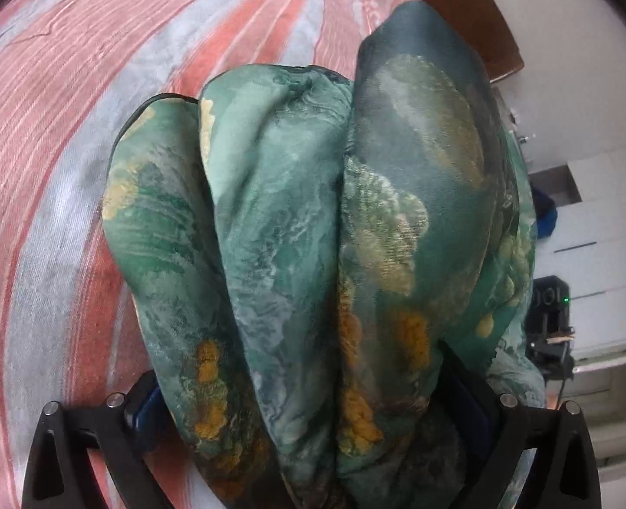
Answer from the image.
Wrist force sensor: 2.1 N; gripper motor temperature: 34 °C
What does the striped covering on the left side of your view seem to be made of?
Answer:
Woven fabric
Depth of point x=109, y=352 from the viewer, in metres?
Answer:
0.075 m
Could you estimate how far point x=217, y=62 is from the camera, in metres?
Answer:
0.127 m
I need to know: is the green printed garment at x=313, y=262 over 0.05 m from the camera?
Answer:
yes
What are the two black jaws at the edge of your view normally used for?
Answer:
Gripping and holding objects
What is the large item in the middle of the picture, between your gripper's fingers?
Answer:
It is a folded or bunched-up piece of green patterned cloth with yellow-orange patches.
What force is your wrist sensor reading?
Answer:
2.1 N
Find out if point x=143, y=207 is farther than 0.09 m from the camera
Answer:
no
